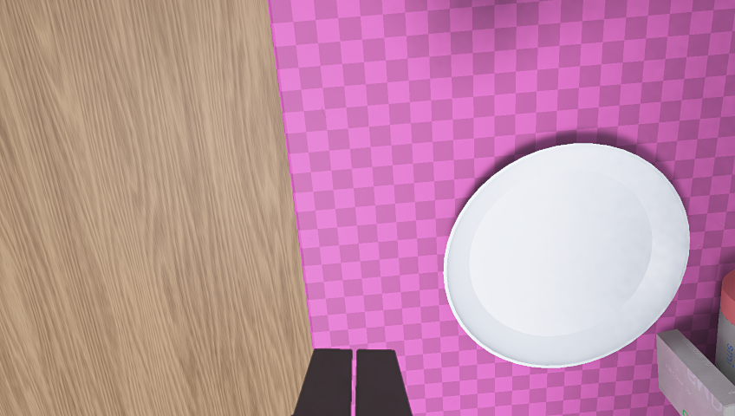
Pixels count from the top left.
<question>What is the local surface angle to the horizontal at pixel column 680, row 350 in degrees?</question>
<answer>90 degrees</answer>
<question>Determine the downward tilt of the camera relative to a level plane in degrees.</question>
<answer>70 degrees</answer>
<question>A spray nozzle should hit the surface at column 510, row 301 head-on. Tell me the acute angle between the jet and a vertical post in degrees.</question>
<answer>0 degrees</answer>
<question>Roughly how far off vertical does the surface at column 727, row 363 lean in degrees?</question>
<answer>1 degree</answer>
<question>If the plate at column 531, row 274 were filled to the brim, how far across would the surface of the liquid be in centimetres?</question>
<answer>14 centimeters</answer>
